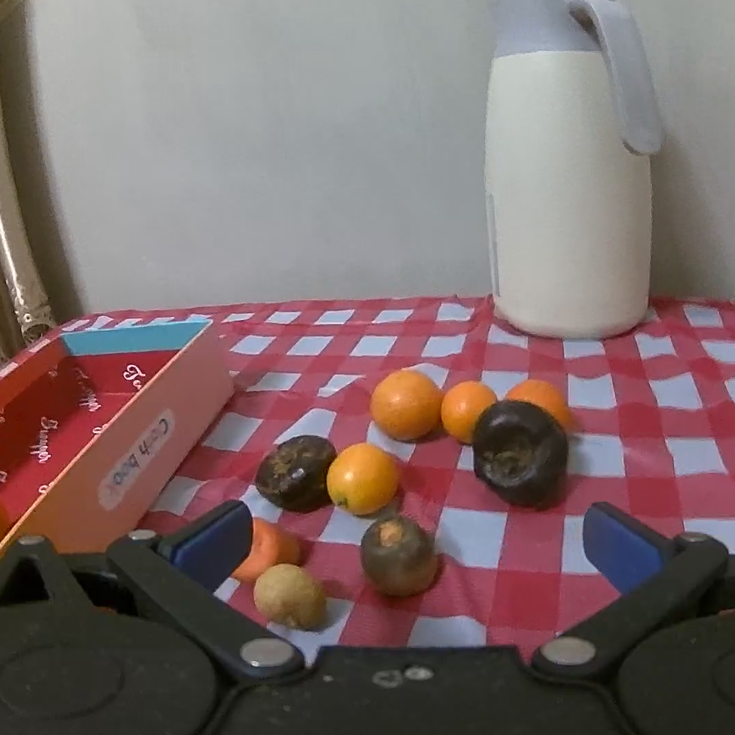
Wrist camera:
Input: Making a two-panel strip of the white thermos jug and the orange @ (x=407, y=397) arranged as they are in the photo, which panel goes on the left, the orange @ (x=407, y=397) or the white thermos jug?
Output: the orange
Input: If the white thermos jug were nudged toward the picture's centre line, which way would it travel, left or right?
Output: left
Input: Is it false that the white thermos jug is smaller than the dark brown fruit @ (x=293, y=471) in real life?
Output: yes
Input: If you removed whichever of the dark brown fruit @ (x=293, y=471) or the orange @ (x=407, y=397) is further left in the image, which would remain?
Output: the orange
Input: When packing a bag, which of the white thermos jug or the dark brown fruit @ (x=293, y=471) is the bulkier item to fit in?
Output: the white thermos jug
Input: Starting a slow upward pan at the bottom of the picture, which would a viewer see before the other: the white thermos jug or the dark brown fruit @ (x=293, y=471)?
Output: the dark brown fruit
